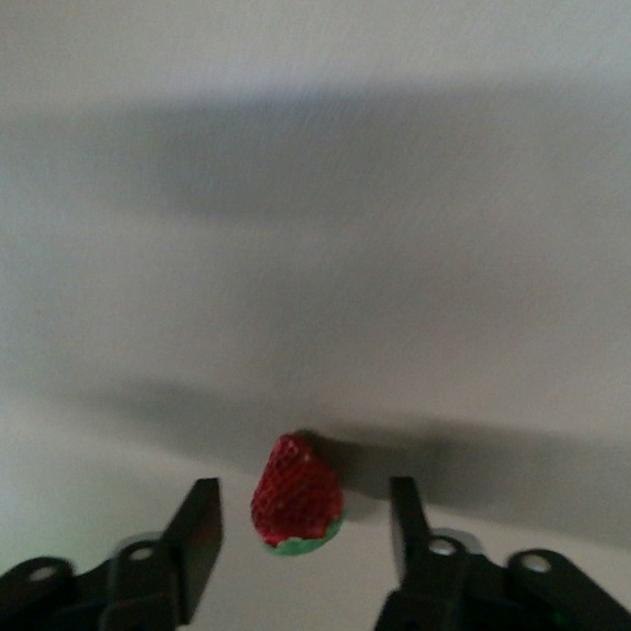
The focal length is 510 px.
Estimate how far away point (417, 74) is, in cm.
12.1
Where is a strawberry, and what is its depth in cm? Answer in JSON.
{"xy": [299, 498], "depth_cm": 16.0}
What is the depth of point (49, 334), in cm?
20.0
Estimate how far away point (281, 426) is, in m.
0.176
